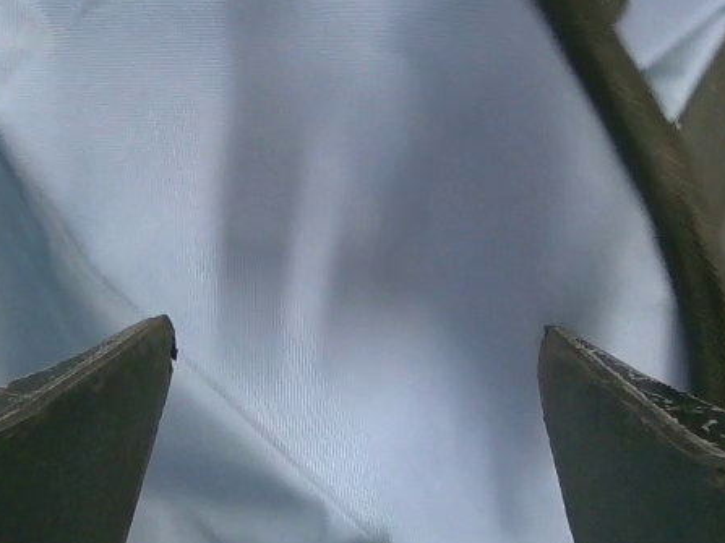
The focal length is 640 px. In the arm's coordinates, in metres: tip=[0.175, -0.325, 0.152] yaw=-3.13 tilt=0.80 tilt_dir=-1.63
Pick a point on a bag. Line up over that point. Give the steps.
Bag: pixel (336, 117)
Spot straight below the gripper: (347, 289)
Error right in the image ≈ -0.004 m
Error up in the image ≈ 0.060 m
Image right, in the arm's axes = (cos(yaw), sin(yaw)) = (cos(-3.13), sin(-3.13)) = (-1.000, -0.012)
Image up, in the arm's axes = (-sin(yaw), cos(yaw)) = (0.012, -1.000)
Move = error right * image right + error up * image up = -0.004 * (-1.000, -0.012) + 0.060 * (0.012, -1.000) = (0.005, -0.060) m
New position = tip + move = (0.175, -0.325) + (0.005, -0.060) = (0.180, -0.385) m
Length of the move = sqrt(0.005^2 + (-0.060)^2) = 0.060 m
Lined up before the move (within 0.02 m)? 0.060 >= 0.02, so no
